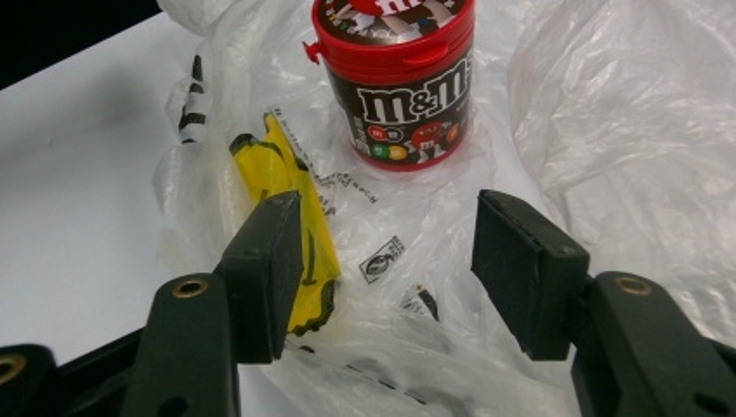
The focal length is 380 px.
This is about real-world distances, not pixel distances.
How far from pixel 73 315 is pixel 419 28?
0.695 ft

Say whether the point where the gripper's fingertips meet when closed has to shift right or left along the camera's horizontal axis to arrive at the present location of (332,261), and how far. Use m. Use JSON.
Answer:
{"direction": "left", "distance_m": 0.024}

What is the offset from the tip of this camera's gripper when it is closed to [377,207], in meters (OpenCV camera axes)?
(-0.004, -0.007, 0.062)

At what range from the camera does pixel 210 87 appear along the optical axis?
18.0cm

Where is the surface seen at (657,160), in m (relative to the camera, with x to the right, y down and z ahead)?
(0.133, -0.022, 0.171)

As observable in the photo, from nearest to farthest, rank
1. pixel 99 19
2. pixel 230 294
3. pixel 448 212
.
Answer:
1. pixel 230 294
2. pixel 448 212
3. pixel 99 19

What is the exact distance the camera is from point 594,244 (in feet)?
0.49

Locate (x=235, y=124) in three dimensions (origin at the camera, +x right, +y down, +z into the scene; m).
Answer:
(-0.061, -0.039, 0.174)

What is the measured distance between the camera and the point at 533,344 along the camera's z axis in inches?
3.04

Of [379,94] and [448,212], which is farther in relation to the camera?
[448,212]

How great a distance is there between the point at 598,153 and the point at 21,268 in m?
0.31

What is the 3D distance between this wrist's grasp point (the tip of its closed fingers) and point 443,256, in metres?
0.06

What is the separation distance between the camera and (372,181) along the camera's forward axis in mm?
183

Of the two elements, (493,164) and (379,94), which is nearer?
(379,94)

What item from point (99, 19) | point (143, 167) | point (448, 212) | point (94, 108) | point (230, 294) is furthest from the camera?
point (99, 19)

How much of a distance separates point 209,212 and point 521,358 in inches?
4.81

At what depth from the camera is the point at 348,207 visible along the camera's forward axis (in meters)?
0.18

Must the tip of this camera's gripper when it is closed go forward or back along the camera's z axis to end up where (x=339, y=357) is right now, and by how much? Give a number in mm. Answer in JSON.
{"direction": "forward", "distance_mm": 28}

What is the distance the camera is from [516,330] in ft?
0.27

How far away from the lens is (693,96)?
18.7cm

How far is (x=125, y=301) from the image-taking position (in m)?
0.19

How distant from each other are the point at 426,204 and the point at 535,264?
0.332 ft

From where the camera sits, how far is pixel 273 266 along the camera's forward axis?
0.230ft

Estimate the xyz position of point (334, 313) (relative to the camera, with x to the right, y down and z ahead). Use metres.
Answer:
(-0.013, 0.043, 0.153)

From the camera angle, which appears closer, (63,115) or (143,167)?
(143,167)

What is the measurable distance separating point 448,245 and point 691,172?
0.11 metres
